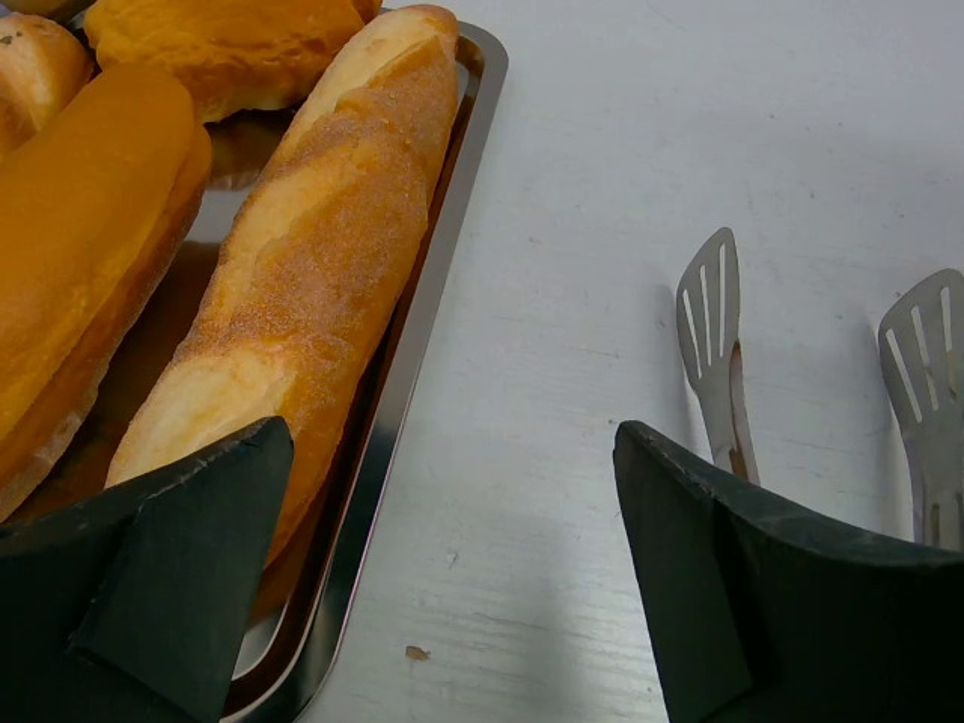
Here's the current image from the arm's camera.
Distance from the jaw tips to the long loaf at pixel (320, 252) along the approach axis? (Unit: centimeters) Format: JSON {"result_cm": 6.6}
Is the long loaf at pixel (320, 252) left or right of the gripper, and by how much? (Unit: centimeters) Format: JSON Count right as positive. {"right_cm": -4.3}
